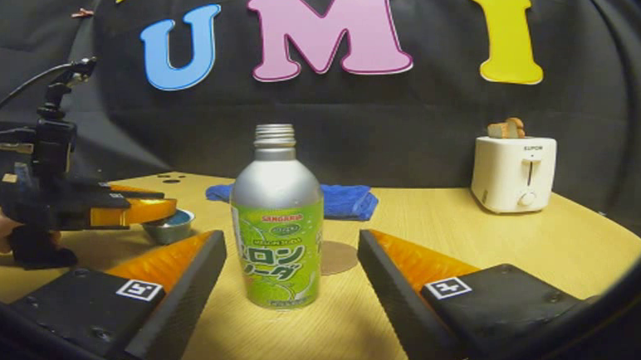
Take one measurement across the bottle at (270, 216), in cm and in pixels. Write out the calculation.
Real size ~ 6.4 cm
Edges: (232, 216), (323, 216)
Apparent size = 323 - 232 = 91 px
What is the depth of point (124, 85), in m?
0.611
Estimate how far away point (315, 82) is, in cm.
51.9
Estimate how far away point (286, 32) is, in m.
0.499
